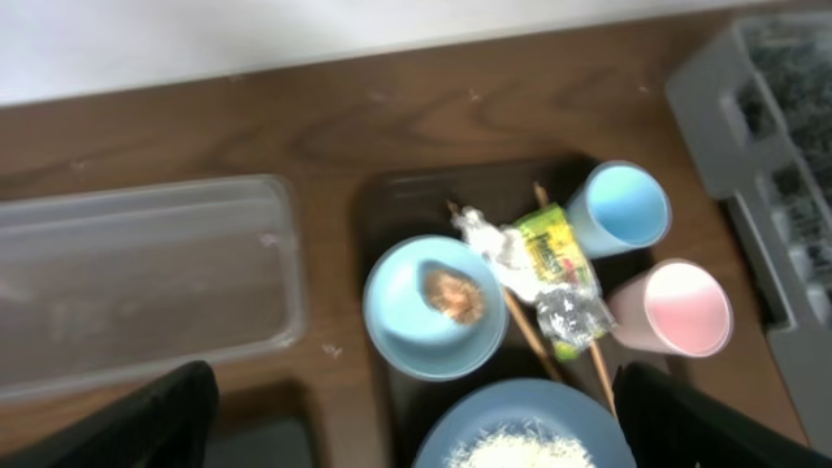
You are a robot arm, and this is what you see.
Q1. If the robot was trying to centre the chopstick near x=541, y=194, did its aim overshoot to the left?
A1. yes

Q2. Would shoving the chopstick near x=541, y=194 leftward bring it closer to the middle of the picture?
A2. yes

